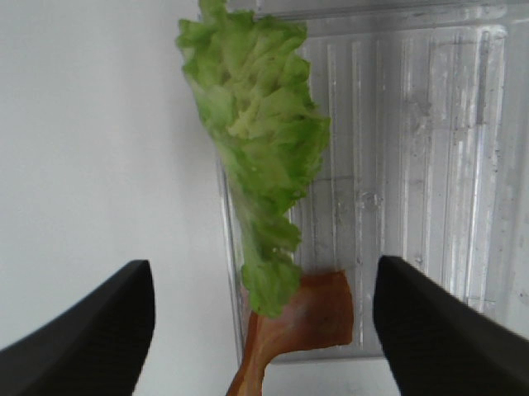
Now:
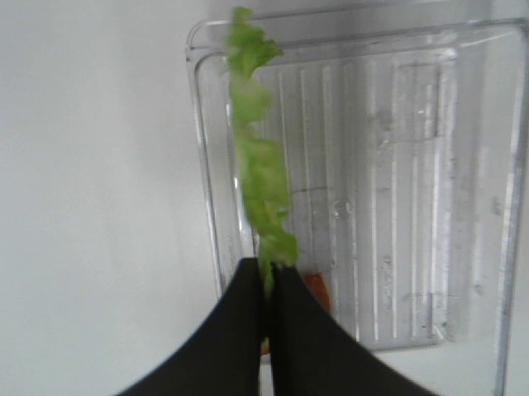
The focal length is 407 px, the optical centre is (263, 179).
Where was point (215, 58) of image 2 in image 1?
hidden
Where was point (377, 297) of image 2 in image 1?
hidden
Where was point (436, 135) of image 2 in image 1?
[480, 123]
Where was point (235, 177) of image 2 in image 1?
hidden
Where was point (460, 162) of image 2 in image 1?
[506, 153]
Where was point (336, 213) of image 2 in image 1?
[363, 205]
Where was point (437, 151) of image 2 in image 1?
[480, 140]
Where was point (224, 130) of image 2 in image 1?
hidden
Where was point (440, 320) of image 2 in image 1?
hidden
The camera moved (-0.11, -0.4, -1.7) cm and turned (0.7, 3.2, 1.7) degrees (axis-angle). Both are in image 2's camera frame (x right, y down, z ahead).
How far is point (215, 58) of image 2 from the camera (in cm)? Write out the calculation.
Same point in image 1: hidden, so can't triangulate
Depth by eye ≈ 20.2 cm
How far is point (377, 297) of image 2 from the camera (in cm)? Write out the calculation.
Same point in image 1: hidden, so can't triangulate
Depth by eye ≈ 23.9 cm
